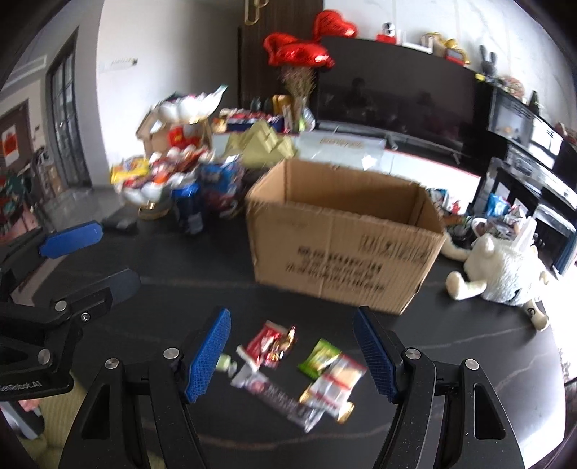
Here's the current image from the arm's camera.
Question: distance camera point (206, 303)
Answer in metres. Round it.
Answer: 0.31 m

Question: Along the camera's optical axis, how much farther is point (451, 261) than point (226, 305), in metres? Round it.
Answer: 0.08 m

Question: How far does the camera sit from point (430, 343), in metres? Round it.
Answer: 0.26 m

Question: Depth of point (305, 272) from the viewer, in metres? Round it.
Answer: 0.30 m

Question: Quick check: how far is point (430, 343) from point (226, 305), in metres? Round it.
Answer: 0.31 m

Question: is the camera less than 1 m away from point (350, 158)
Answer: yes

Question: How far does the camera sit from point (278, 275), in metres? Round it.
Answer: 0.32 m

